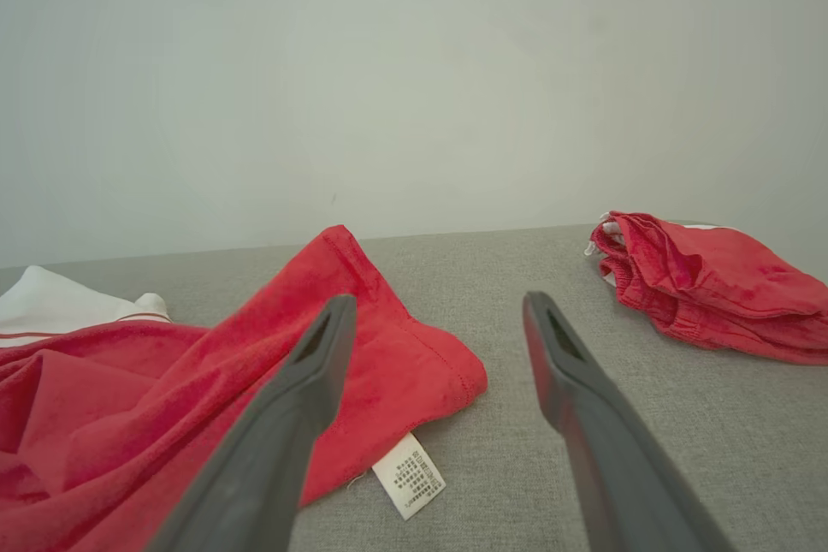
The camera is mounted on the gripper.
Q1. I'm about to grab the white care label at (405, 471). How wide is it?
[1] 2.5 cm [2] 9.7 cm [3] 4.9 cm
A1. [1]

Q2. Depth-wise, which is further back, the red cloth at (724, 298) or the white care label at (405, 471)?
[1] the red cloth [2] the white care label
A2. [1]

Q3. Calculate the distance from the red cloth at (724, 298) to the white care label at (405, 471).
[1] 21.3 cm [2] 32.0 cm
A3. [1]

